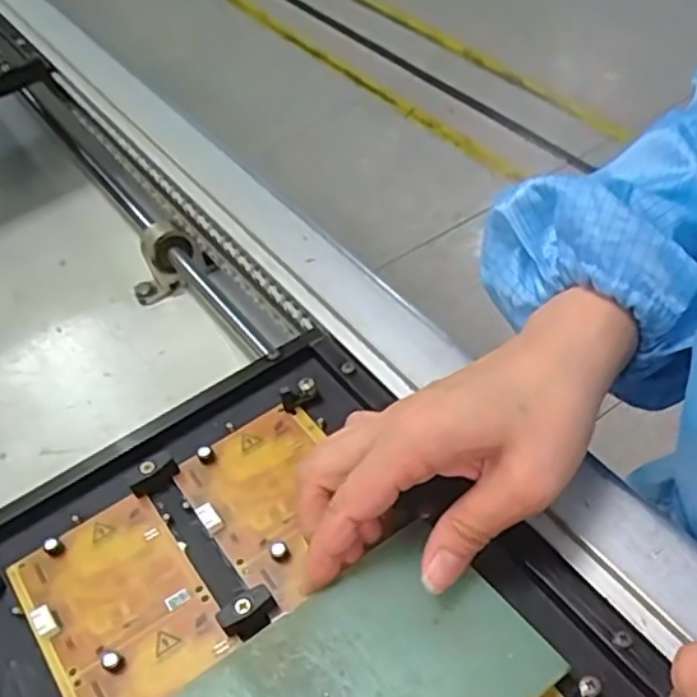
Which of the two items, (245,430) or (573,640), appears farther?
(245,430)

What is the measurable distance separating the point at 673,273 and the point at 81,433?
411mm

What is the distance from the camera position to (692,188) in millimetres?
311

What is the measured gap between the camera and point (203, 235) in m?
0.524

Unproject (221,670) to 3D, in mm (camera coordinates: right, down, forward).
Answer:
(-50, 127, 267)

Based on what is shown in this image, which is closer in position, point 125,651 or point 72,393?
point 125,651

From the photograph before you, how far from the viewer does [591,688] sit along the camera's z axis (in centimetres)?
24.2

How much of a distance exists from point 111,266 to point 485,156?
1.222 meters

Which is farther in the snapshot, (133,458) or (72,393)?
(72,393)

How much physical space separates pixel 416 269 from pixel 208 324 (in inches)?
39.07

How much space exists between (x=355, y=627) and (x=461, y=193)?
147.3 cm

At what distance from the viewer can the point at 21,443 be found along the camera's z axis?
527 mm

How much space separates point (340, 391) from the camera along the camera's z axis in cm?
38.1

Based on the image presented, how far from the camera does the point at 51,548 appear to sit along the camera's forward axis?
0.329 m

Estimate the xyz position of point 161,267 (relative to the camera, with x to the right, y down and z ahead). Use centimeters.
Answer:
(-14.8, -5.8, 61.1)

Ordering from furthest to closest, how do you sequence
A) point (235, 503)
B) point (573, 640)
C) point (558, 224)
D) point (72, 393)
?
point (72, 393) > point (235, 503) > point (558, 224) > point (573, 640)

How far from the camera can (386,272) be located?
5.001ft

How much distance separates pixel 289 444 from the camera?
361mm

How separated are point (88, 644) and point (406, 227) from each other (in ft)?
4.512

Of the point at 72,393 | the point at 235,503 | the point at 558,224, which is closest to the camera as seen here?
the point at 558,224

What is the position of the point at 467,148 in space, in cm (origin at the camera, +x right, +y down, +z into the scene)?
(28.2, -43.9, 176.0)

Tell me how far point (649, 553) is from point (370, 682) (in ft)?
0.418

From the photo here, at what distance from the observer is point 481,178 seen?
1.676 m
